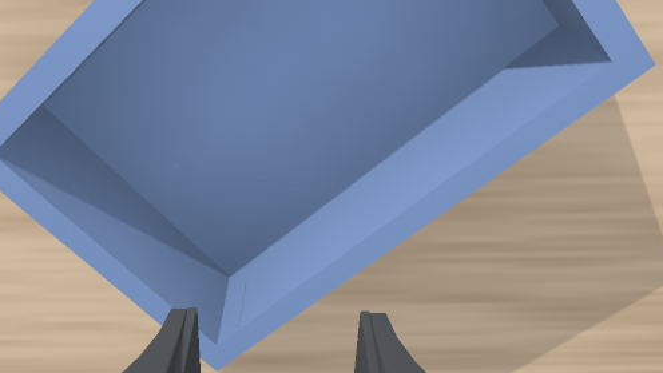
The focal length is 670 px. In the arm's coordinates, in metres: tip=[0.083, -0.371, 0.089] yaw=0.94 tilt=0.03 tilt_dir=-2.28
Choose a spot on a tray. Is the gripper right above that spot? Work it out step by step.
Tray: at (282, 137)
Spot straight below the gripper: (291, 134)
Error right in the image: about -0.003 m
Error up in the image: about -0.001 m
Image right, in the arm's axes = (cos(yaw), sin(yaw)) = (cos(0.94), sin(0.94)) = (0.590, 0.808)
Image up, in the arm's axes = (-sin(yaw), cos(yaw)) = (-0.808, 0.590)
Move = error right * image right + error up * image up = -0.003 * (0.590, 0.808) + (-0.001) * (-0.808, 0.590) = (-0.001, -0.003) m
Goal = tip + move = (0.083, -0.371) + (-0.001, -0.003) = (0.082, -0.374) m
Length of the move = sqrt((-0.001)^2 + (-0.003)^2) = 0.003 m
Lined up (within 0.02 m)? 0.003 < 0.02, so yes
